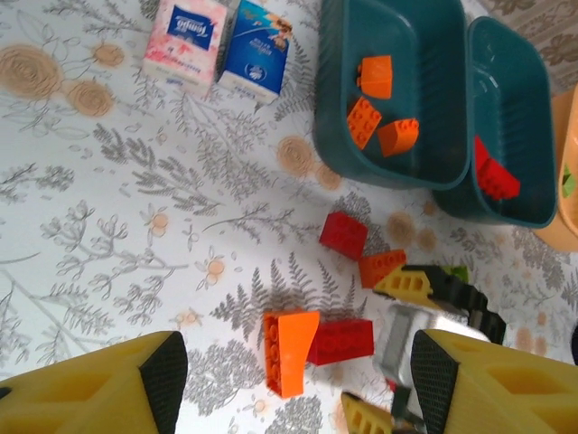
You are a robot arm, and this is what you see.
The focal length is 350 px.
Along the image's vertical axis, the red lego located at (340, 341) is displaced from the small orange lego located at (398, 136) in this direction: down.
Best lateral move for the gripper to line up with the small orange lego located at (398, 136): right.
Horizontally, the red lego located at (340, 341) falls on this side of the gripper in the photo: right
